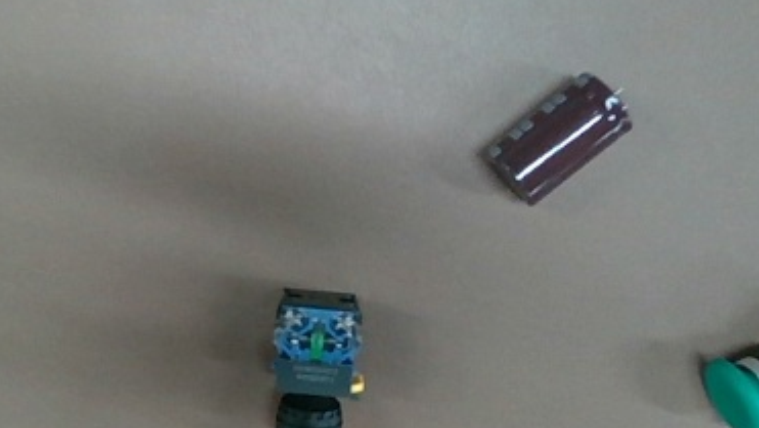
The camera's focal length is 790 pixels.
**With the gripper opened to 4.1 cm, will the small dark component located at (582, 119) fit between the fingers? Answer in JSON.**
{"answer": true}

